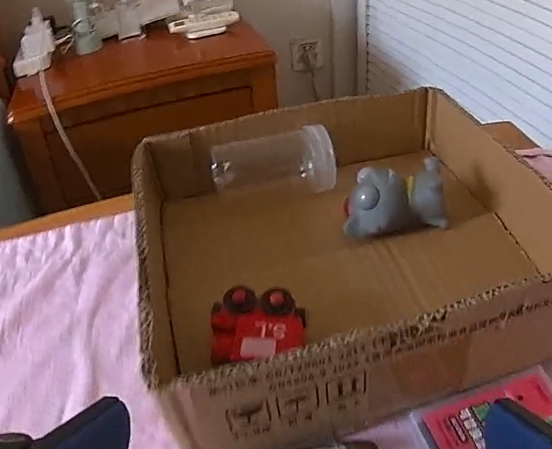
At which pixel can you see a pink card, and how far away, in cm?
(455, 443), 26.0 cm

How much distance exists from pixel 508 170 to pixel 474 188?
58mm

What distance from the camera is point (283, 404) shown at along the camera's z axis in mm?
250

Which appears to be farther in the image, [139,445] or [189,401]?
[139,445]

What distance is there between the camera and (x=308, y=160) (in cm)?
42.7

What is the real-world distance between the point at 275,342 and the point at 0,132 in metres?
0.79

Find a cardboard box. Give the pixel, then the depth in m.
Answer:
(388,368), 0.254 m

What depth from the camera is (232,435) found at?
25.4 centimetres

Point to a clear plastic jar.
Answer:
(273, 160)

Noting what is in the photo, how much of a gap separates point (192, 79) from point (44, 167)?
30.2 cm

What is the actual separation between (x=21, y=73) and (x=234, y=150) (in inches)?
29.63

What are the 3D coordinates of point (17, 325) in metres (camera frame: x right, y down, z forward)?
(-0.188, 0.069, 0.367)

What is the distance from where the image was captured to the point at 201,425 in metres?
0.24

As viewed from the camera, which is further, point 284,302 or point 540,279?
point 284,302

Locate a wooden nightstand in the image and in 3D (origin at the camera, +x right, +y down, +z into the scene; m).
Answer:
[143,93], at (-0.226, -0.225, 0.911)

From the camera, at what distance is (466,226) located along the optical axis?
38.3 cm

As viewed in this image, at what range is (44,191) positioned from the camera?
0.95 meters

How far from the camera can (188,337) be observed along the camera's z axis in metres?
0.33

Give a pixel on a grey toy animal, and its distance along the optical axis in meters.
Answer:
(388,204), 0.366 meters

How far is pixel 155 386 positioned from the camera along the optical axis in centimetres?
22.7

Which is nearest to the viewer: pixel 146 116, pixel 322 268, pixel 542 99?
pixel 322 268

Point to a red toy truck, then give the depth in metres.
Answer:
(258, 327), 0.292 metres

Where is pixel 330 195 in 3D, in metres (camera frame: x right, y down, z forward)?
(0.043, -0.023, 0.439)
